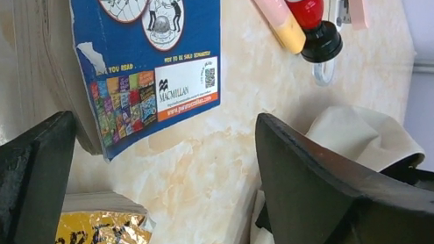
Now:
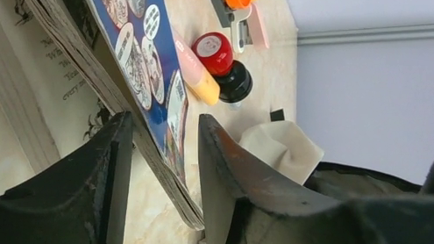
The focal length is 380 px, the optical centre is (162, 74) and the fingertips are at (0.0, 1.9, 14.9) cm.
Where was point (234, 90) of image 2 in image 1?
[320, 48]
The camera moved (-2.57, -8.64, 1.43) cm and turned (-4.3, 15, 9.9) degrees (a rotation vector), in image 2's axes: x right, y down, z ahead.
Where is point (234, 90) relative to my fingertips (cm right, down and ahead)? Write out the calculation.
Same point in image 1: (320, 48)
Lens distortion: small
Corrected for the turn = (320, 48) rotated by (4.3, -15, -9.9) degrees = (205, 5)
Parallax in y = 5 − 90 = -85 px
Pixels from centre = 5 − 74 = -69 px
Depth = (focal length × move down − pixels from centre × move ahead) / parallax = (380 × (-8.64) − (-69) × 1.43) / (-85) = (-3283.2 − (-98.67)) / (-85) = -3184.53 / (-85) = 37.5 cm
Right of the camera = (x − centre x) × depth / focal length = (234 − 162) × 37.5 / 380 = 7.1 cm
Down from the camera = (y − centre y) × depth / focal length = (90 − 74) × 37.5 / 380 = 1.6 cm
From the fingertips = (right, down, depth) − fingertips = (7.1, 1.6, 37.5) − (0.0, 1.9, 14.9) = (7.1, -0.3, 22.6) cm
Between the fingers? no
